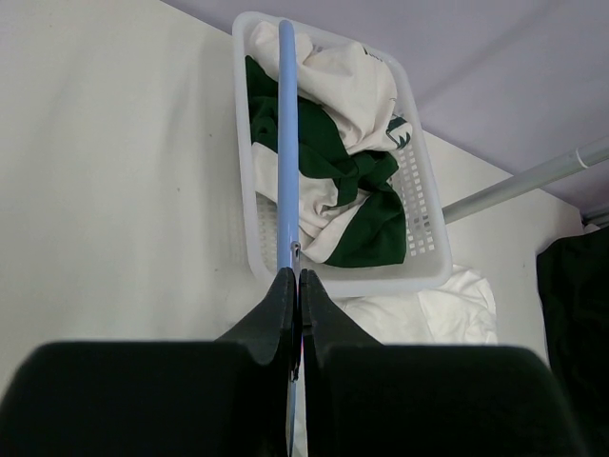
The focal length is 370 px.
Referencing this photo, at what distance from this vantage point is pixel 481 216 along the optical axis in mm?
682

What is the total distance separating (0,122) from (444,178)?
639 millimetres

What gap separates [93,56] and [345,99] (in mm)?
314

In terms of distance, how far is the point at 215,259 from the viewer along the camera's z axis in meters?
0.433

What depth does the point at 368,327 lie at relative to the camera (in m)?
0.466

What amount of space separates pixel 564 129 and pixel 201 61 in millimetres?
623

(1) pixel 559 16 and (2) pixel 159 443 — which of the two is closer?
(2) pixel 159 443

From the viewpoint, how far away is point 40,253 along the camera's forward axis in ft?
1.168

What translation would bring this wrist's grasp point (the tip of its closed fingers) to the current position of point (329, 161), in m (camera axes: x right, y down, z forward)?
(0.028, -0.099, 0.269)

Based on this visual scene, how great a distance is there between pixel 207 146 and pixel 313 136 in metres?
0.151

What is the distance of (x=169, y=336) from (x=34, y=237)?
0.534ft

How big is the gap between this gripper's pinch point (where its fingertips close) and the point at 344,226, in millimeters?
315

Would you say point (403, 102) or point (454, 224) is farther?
point (454, 224)

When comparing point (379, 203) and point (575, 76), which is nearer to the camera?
point (379, 203)

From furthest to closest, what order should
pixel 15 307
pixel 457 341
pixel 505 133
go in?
pixel 505 133 → pixel 457 341 → pixel 15 307

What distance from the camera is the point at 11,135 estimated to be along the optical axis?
379 millimetres

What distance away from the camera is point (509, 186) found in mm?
428

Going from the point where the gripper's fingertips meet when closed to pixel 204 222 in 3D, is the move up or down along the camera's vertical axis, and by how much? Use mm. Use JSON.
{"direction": "up", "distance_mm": 31}

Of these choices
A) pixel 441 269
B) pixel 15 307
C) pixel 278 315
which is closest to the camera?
pixel 278 315

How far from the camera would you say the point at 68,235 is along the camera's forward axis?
372 mm

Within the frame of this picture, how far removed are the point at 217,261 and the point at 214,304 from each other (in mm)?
50

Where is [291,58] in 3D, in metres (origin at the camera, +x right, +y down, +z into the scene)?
(-0.010, -0.114, 0.243)

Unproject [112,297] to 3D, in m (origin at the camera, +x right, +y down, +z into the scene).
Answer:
(-0.195, 0.066, 0.371)

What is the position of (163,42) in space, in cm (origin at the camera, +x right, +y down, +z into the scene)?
(-19.4, -25.7, 49.9)

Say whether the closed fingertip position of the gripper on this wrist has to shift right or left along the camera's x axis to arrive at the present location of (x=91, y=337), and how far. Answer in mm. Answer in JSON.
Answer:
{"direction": "left", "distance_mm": 203}

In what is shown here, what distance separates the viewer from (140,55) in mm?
476

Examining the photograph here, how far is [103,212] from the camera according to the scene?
1.291 feet
